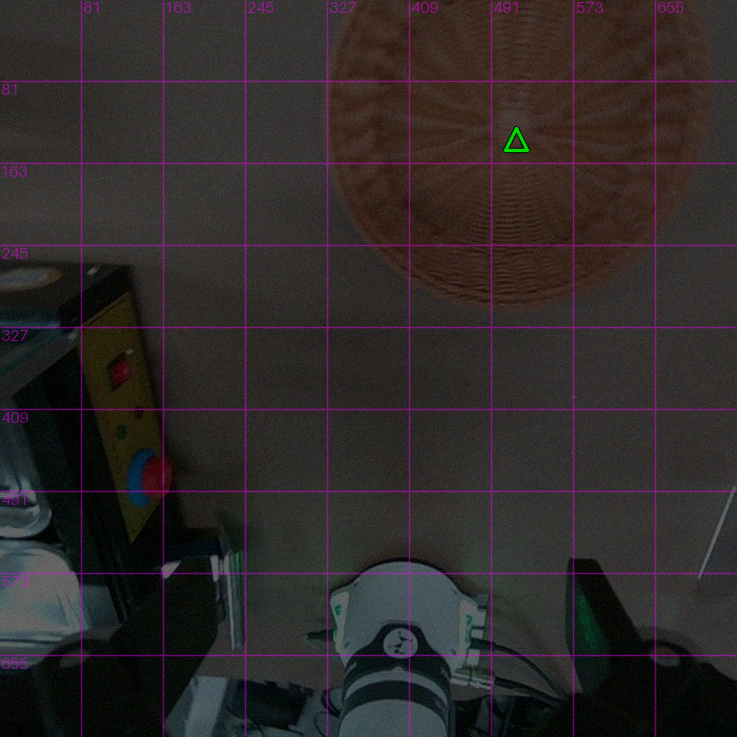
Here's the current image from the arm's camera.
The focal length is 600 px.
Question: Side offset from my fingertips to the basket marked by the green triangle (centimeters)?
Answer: 7.8 cm right

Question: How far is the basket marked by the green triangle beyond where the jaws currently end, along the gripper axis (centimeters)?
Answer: approx. 36.9 cm

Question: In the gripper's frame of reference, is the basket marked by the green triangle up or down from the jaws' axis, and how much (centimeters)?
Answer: 19.2 cm up

